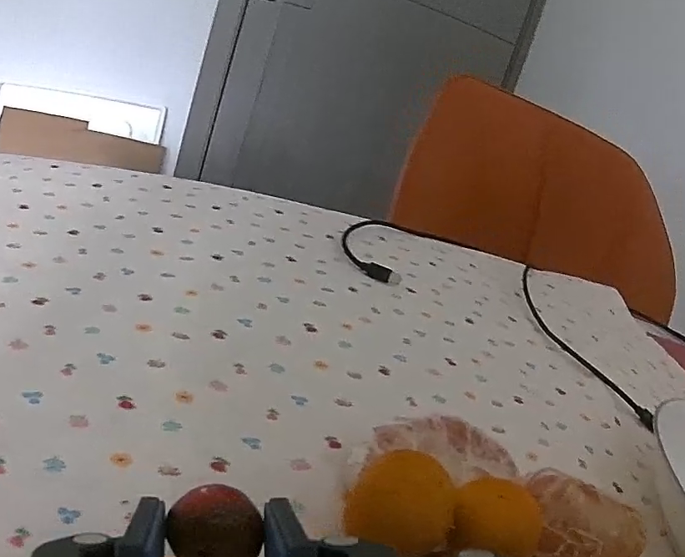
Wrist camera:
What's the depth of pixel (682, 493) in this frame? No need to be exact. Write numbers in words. two hundred fifty-seven millimetres
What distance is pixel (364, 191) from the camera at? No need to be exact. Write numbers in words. one thousand eight hundred twenty-two millimetres
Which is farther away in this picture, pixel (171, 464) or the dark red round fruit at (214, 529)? pixel (171, 464)
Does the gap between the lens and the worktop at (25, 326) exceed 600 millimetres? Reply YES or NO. NO
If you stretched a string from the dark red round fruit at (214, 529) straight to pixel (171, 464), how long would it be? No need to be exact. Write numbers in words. eighty-seven millimetres
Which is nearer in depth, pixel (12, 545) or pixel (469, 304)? pixel (12, 545)
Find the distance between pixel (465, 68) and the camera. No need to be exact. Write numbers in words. one thousand seven hundred twenty-six millimetres
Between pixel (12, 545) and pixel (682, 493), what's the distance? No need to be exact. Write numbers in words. two hundred eighty-six millimetres
